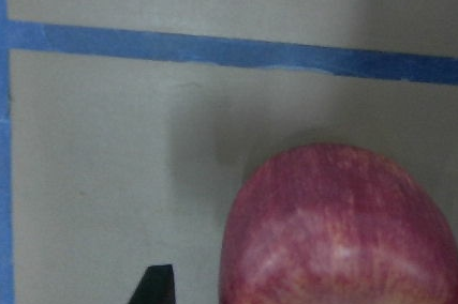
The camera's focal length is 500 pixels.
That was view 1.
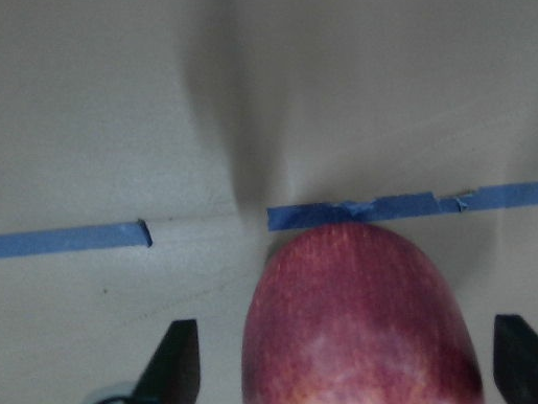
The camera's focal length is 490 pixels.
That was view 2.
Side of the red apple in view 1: right.
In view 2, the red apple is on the right.
